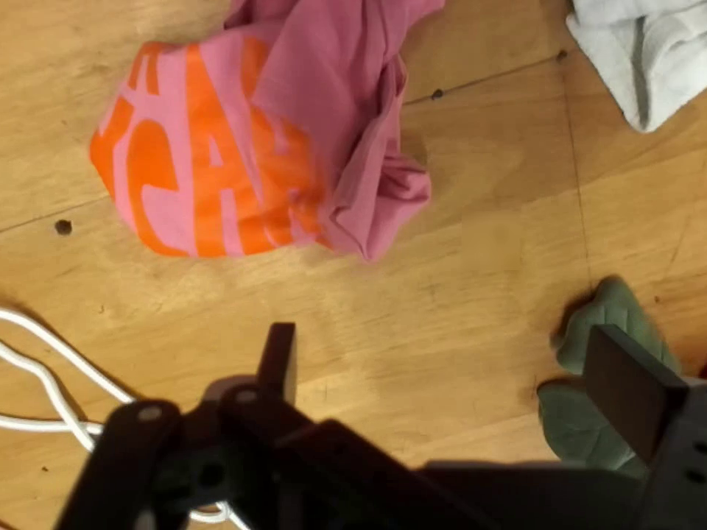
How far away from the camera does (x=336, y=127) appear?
0.250 meters

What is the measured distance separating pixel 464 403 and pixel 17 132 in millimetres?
316

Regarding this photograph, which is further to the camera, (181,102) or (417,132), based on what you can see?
(417,132)

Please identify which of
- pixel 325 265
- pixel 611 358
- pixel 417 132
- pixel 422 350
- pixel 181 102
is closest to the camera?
pixel 611 358

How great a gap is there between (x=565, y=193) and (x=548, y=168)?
0.020 metres

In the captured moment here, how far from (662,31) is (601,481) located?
263 millimetres

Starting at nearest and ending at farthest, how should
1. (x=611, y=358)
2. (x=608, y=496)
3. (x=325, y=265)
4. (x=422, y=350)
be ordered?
(x=608, y=496) → (x=611, y=358) → (x=325, y=265) → (x=422, y=350)

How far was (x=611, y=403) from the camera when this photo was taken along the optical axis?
0.482 ft

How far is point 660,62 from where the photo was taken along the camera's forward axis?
0.915ft

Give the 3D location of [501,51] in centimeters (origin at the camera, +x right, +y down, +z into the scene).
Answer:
(7.8, -11.3, 28.9)

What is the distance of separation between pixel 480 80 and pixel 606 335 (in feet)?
0.609

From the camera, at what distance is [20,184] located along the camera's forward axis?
0.294 m

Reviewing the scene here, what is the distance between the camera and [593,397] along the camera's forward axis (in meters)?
0.158

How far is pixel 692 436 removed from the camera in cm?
9.6

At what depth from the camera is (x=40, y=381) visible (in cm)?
34.0

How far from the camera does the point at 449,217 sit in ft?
1.052

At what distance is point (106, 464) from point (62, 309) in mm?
268

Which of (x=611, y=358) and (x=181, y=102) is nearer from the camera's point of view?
(x=611, y=358)

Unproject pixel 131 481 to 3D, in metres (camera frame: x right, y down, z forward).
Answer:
(-0.036, 0.036, 0.087)

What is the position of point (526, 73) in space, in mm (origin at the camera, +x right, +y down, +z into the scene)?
(93, -103, 294)

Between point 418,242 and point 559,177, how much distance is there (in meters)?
0.089

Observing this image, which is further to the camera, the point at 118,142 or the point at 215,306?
the point at 215,306

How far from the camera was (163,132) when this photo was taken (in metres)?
0.251
